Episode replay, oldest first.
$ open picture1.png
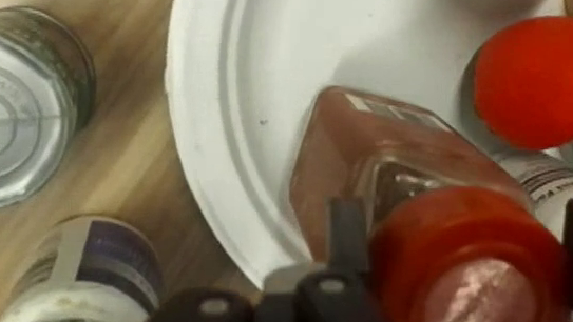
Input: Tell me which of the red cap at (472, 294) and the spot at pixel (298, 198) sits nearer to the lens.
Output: the red cap at (472, 294)
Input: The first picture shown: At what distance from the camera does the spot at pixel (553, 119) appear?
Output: 24.0cm
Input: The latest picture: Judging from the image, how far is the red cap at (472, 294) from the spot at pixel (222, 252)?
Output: 14.2cm
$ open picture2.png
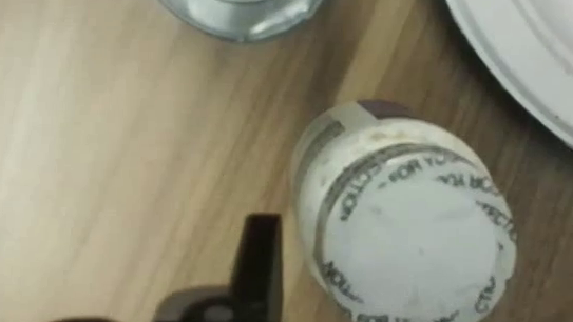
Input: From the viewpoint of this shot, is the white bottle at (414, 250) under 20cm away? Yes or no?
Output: yes
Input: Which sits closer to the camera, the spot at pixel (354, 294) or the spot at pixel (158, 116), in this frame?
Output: the spot at pixel (354, 294)
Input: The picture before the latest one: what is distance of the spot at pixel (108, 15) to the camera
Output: 25.2cm
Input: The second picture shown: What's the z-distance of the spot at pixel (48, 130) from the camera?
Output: 22.9cm
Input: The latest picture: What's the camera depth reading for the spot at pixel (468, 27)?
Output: 20.9cm
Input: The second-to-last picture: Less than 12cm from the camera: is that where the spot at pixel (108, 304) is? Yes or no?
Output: no
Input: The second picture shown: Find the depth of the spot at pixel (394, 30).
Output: 22.7cm
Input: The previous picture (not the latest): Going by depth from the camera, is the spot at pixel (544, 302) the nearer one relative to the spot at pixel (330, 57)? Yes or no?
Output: yes
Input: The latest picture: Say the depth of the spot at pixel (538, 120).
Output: 21.4cm
